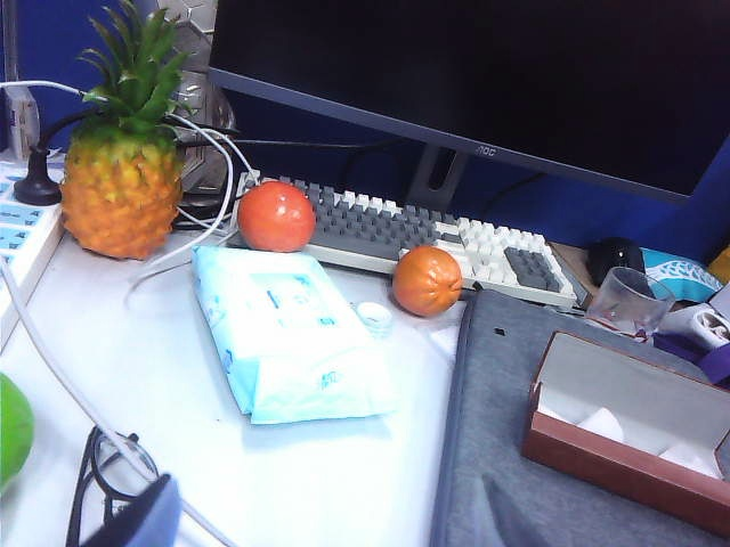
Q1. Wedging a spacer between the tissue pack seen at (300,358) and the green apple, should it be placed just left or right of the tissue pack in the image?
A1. left

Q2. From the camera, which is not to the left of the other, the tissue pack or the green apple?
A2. the tissue pack

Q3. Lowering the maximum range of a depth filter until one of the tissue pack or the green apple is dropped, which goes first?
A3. the tissue pack

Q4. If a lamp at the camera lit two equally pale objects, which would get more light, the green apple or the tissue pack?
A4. the green apple

